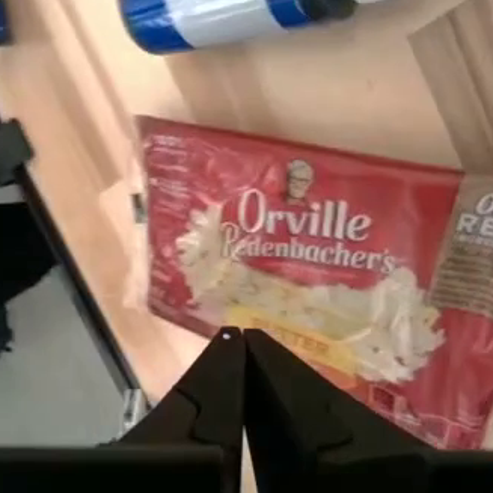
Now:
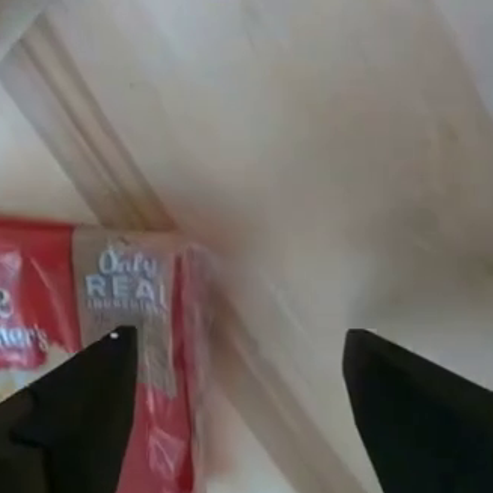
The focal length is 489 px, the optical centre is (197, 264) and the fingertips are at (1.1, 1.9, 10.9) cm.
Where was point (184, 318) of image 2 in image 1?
out of view
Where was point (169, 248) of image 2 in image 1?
out of view
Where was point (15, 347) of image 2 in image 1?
[353, 267]
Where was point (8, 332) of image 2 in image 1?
[351, 254]
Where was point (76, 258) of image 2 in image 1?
[459, 198]
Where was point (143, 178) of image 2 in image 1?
out of view
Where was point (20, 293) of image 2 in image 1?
[383, 222]
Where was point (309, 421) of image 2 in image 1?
out of view
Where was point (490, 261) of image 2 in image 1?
out of view
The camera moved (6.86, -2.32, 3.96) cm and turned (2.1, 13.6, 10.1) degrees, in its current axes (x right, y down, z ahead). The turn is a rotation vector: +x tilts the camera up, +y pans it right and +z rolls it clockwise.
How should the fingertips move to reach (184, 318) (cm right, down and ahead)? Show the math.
Same point in image 1: out of view, so can't triangulate
Depth ≈ 11.8 cm
Right of the camera = (x − centre x) × depth / focal length = (184 − 197) × 11.8 / 489 = -0.3 cm
Down from the camera = (y − centre y) × depth / focal length = (318 − 264) × 11.8 / 489 = 1.3 cm
Offset = (right, down, depth) − fingertips = (-0.3, 1.3, 11.8) − (1.1, 1.9, 10.9) = (-1.4, -0.6, 0.9) cm
If I closed now, would that point be between the fingertips? maybe
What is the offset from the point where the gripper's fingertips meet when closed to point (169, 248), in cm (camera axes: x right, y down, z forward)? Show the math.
Same point in image 1: out of view, so can't triangulate
Depth ≈ 11.4 cm
Right of the camera = (x − centre x) × depth / focal length = (169 − 197) × 11.4 / 489 = -0.7 cm
Down from the camera = (y − centre y) × depth / focal length = (248 − 264) × 11.4 / 489 = -0.4 cm
Offset = (right, down, depth) − fingertips = (-0.7, -0.4, 11.4) − (1.1, 1.9, 10.9) = (-1.8, -2.3, 0.5) cm
If I closed now, would that point be between the fingertips? no
